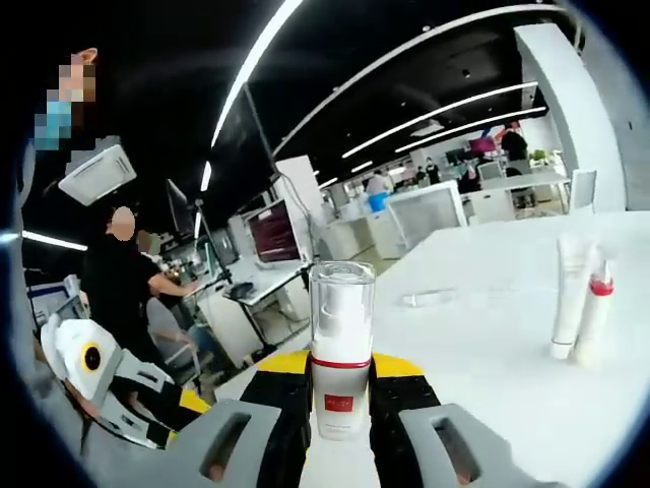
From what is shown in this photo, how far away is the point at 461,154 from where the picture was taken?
4125mm

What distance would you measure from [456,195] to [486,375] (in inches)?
38.96

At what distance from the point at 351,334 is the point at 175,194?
5.009 feet

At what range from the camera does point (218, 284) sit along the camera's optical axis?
1545 mm

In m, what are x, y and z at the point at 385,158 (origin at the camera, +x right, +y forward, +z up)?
(1.274, 5.300, 2.626)

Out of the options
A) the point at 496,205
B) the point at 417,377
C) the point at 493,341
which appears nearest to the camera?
the point at 417,377

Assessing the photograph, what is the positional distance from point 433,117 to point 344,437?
18.453 feet

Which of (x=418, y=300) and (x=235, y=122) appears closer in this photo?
(x=418, y=300)

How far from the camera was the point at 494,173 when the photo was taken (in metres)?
2.824

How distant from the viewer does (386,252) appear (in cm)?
315.7

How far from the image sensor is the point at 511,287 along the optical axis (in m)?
0.372

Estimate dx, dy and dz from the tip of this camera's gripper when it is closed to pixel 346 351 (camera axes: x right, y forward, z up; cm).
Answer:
(-0.7, -3.8, 1.2)

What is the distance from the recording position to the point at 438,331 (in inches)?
14.40

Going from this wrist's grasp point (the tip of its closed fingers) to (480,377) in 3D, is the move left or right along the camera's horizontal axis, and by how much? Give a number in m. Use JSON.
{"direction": "right", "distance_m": 0.196}

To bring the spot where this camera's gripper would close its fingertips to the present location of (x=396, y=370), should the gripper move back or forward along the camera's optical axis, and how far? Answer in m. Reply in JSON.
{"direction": "back", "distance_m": 0.042}

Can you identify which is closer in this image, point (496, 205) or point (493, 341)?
point (493, 341)

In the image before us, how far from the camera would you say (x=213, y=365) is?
4.728ft

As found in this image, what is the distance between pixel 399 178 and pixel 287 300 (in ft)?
15.417

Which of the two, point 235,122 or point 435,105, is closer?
point 235,122

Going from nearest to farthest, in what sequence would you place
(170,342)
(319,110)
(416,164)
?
(170,342)
(319,110)
(416,164)

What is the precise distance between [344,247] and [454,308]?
3.438 m

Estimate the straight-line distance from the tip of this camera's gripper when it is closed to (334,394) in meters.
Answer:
0.040

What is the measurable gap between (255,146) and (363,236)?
355.0 centimetres

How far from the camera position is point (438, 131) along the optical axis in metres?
4.460

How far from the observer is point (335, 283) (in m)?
0.089

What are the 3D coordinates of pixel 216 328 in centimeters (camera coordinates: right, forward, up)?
(-97.7, 146.1, -59.2)

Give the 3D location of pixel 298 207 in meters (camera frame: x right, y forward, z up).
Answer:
(-0.863, 4.499, 1.019)
